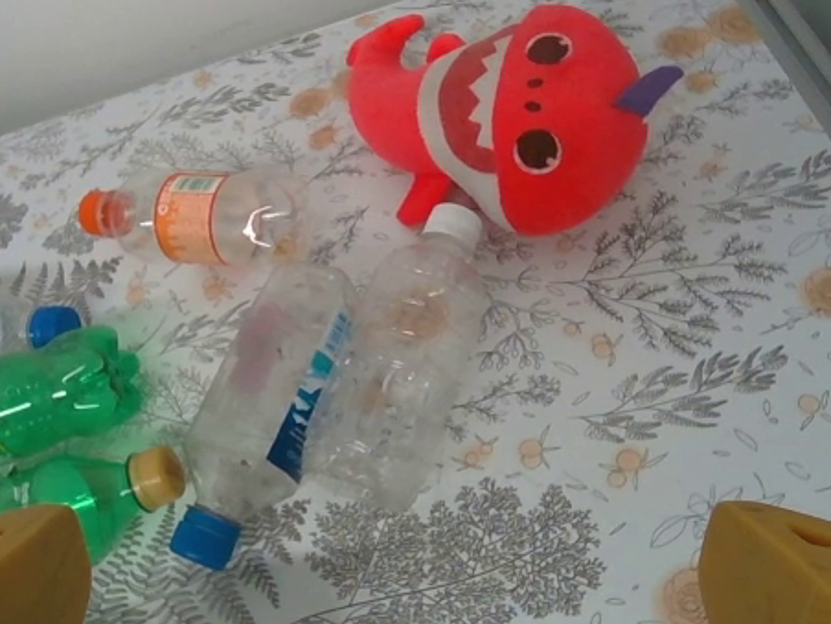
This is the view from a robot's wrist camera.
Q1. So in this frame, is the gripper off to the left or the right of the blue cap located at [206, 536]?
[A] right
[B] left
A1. [A]

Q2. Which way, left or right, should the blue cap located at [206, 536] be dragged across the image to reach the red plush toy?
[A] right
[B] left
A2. [A]

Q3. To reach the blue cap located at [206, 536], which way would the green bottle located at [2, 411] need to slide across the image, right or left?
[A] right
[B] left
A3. [A]

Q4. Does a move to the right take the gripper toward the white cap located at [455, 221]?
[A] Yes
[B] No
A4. [A]

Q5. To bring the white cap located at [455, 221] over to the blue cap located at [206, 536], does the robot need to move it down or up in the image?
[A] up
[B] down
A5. [B]

